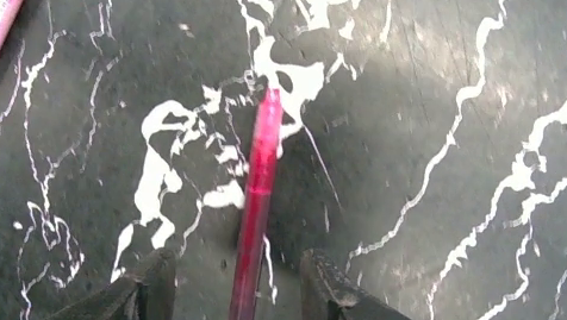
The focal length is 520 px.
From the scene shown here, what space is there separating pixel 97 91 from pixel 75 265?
2.98 inches

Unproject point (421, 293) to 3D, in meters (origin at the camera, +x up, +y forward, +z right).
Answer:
(-0.053, 0.203, 0.054)

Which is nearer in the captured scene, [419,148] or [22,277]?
[419,148]

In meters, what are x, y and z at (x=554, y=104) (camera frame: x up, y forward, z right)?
(0.020, 0.188, 0.096)

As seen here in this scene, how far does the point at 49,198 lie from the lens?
0.21 metres

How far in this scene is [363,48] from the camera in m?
0.19

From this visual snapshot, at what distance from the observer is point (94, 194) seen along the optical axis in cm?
21.1

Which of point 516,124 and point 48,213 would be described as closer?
point 516,124

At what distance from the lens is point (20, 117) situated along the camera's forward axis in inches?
8.22

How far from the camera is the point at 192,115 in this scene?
0.20 m

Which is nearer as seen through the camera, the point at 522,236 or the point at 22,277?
the point at 522,236

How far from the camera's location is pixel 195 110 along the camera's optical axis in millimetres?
201

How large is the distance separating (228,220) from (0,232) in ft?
0.34

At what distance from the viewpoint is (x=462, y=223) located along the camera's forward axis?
7.78 inches

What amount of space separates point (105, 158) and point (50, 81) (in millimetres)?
37

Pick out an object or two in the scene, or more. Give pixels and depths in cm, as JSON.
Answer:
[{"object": "magenta pen", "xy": [253, 223], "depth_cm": 19.9}]

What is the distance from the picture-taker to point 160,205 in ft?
0.68
